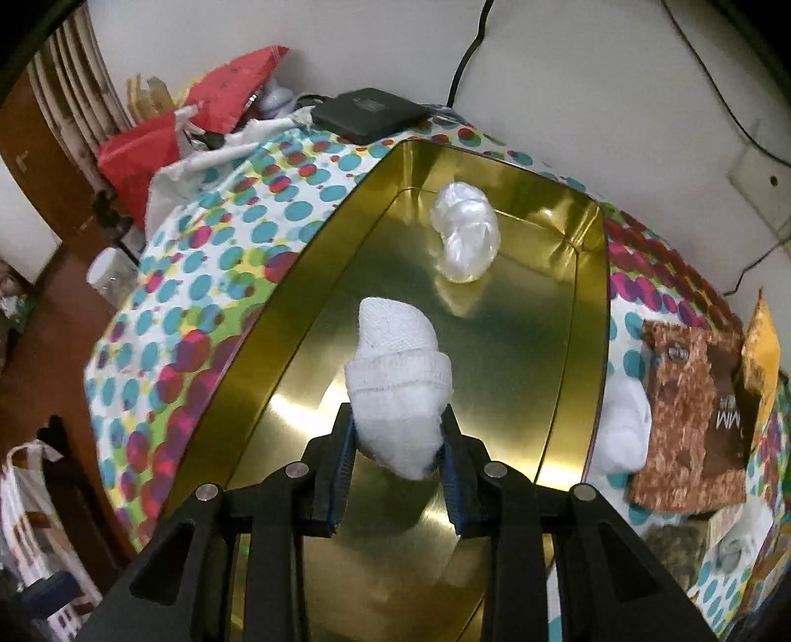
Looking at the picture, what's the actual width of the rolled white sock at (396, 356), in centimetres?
About 4.0 cm
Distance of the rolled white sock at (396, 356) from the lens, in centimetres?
About 11.3 cm
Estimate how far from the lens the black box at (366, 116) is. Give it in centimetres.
About 27.0 cm
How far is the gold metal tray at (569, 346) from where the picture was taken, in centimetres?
About 16.8 cm
